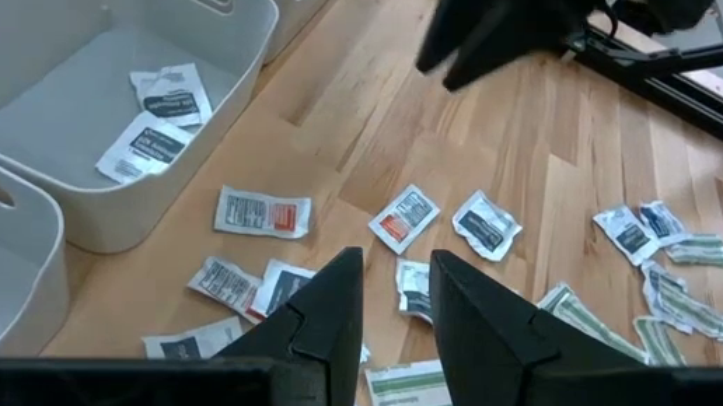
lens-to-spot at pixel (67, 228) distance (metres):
0.234
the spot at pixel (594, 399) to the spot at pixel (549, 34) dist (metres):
0.245
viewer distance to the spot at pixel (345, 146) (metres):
0.372
